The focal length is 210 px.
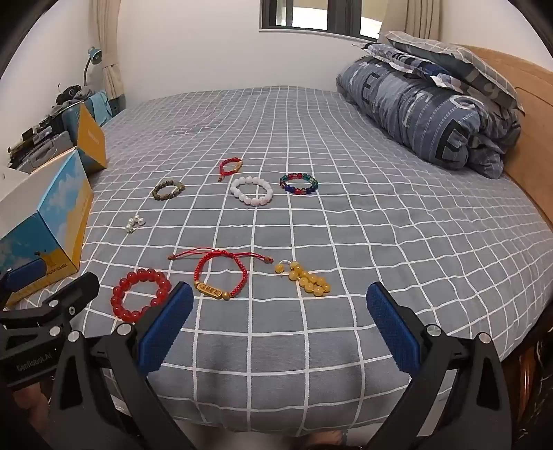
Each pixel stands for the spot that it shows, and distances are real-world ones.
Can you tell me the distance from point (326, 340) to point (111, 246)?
0.301 m

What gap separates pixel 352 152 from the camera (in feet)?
1.621

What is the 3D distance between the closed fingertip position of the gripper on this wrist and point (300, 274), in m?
0.095

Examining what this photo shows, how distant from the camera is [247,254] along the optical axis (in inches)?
9.37

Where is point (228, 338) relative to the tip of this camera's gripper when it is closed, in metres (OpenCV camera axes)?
(-0.048, 0.062, 0.034)

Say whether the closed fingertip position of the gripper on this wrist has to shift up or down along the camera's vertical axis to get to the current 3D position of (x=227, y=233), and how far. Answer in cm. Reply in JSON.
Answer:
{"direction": "up", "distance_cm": 2.6}

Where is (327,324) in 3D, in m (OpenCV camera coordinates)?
(0.041, 0.090, 0.177)

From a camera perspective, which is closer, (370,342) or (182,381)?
(182,381)

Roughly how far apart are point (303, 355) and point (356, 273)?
111mm

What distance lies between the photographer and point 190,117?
30.96 inches

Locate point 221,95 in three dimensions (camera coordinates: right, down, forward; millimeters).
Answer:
(-334, -715, 980)

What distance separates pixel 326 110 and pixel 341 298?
0.884 meters

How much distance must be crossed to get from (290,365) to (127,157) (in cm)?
65.9

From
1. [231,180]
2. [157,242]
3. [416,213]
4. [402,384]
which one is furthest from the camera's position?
[231,180]

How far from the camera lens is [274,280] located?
0.217 m

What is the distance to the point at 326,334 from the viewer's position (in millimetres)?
169

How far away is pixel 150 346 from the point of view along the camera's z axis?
6.1cm

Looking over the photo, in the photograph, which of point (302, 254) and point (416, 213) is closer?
point (302, 254)

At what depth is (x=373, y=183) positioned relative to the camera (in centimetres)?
36.6

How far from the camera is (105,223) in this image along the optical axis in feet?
0.879

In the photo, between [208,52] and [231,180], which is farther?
[208,52]

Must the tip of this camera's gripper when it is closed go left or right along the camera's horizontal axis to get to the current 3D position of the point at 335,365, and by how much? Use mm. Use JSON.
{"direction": "right", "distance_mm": 44}

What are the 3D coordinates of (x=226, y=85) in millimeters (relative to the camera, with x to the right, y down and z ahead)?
(-329, -825, 1027)

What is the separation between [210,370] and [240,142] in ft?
1.735

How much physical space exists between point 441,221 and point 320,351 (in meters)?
0.296

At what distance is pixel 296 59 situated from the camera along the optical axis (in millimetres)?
936

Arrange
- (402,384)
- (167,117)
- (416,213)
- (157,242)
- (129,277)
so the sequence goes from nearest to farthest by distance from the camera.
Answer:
(402,384) → (129,277) → (157,242) → (416,213) → (167,117)
